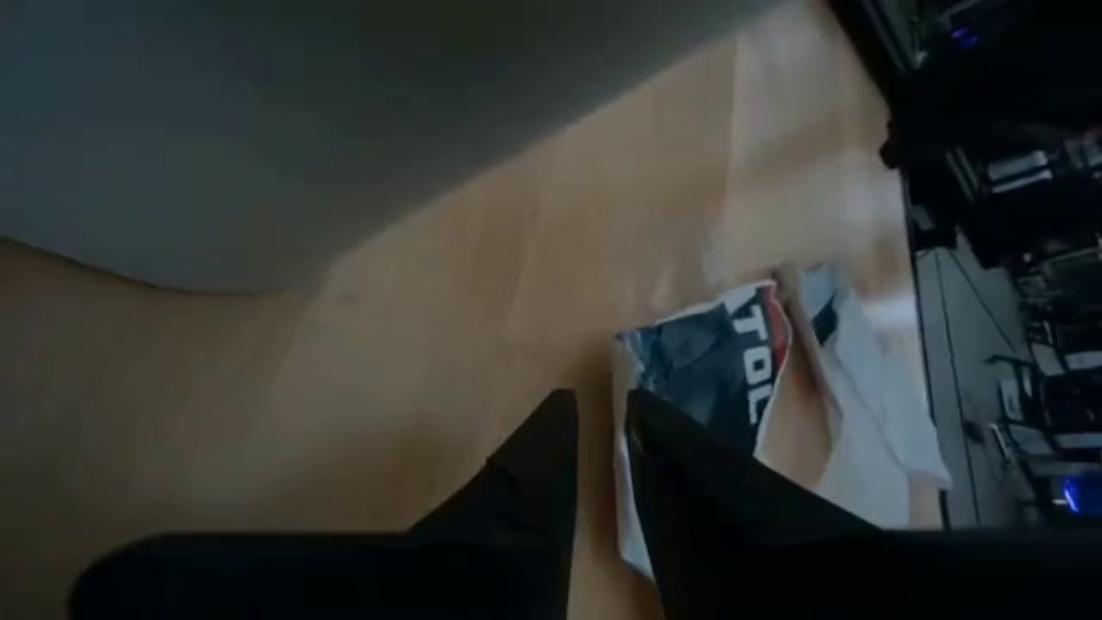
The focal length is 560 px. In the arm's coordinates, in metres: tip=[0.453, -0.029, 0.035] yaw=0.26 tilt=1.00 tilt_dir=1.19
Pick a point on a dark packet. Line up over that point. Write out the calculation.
Dark packet: at (715, 352)
Where the gripper would land: (515, 432)
Gap right in the picture ≈ 0.057 m
Gap up in the picture ≈ 0.028 m
Picture right, in the arm's axes = (cos(yaw), sin(yaw)) = (cos(0.26), sin(0.26)) = (0.966, 0.257)
Picture up, in the arm's axes = (-sin(yaw), cos(yaw)) = (-0.257, 0.966)
Move = gap right × picture right + gap up × picture up = 0.057 × (0.966, 0.257) + 0.028 × (-0.257, 0.966) = (0.048, 0.042) m
Goal = tip + move = (0.453, -0.029) + (0.048, 0.042) = (0.501, 0.013) m
Distance to move = √(0.048² + 0.042²) = 0.064 m
Already lined up (within 0.02 m)? 0.064 ≥ 0.02, so no
